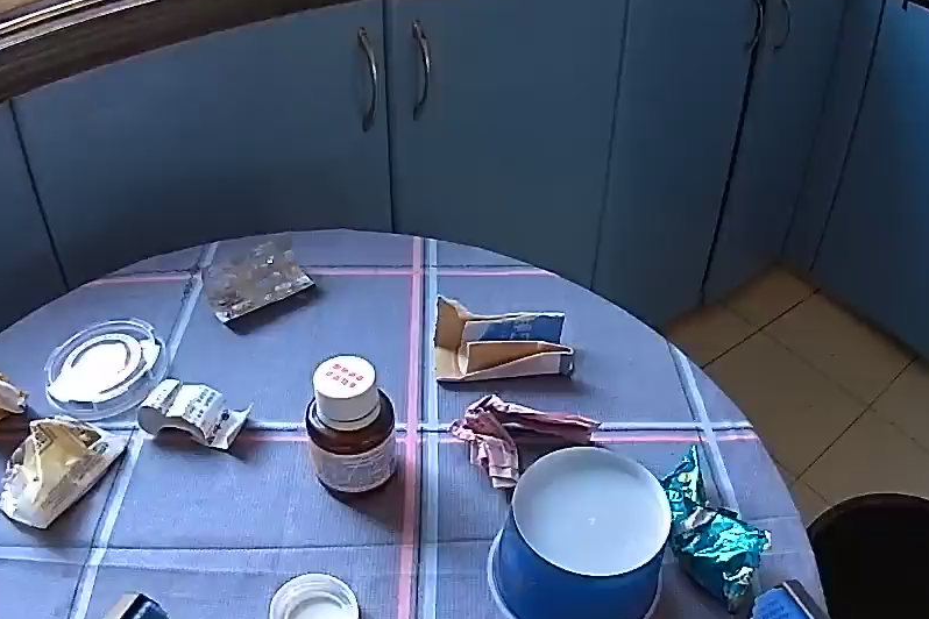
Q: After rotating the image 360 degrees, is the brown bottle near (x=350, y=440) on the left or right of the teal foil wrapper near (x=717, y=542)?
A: left
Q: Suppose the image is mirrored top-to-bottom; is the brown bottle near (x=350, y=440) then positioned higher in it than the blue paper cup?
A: no
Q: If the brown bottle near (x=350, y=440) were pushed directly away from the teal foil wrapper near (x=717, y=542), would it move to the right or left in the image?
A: left
